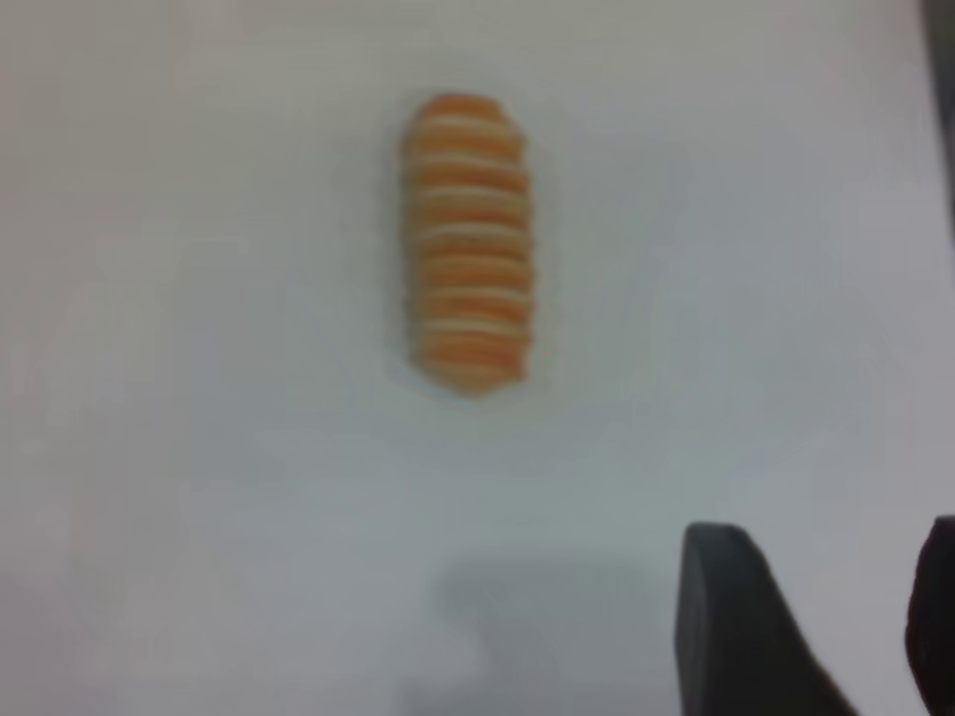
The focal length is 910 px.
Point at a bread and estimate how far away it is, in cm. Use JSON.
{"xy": [466, 240], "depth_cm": 41.9}
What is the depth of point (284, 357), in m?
0.44
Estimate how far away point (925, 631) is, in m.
0.13
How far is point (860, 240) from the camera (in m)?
0.49
